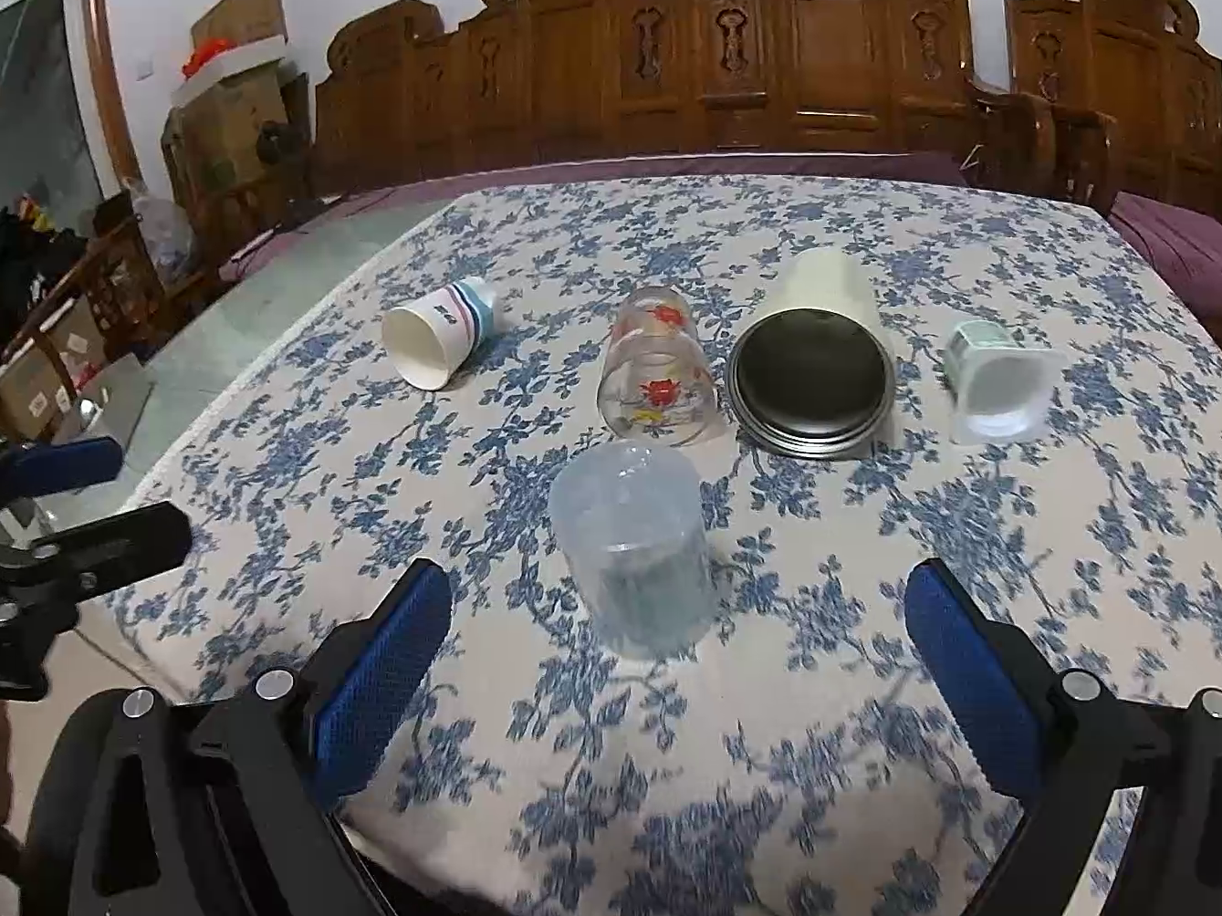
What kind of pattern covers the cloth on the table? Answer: Blue floral print
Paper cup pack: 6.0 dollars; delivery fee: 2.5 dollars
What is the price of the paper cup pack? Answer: The paper cup pack costs 6.0 dollars.
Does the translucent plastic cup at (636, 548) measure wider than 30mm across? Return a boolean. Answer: True
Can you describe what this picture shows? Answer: A gripper with blue pads reaches toward a translucent cup on a cloth-covered table, with several other containers lying on their sides behind it and carved wooden furniture in the background.
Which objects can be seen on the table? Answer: There is an upright translucent cup, a paper cup, a clear glass with red designs, a cream-colored canister and a small green-and-white container.
